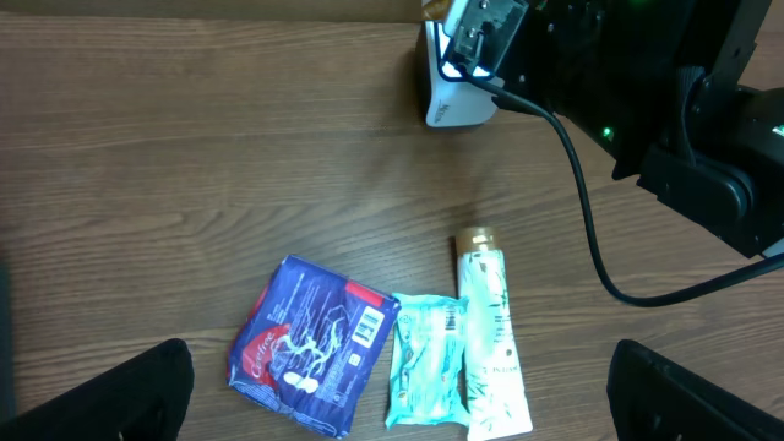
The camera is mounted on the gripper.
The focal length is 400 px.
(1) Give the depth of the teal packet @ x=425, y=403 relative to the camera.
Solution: 37.7 centimetres.
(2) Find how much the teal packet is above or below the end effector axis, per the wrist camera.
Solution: 24.9 centimetres down.
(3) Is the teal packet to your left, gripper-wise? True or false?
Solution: False.
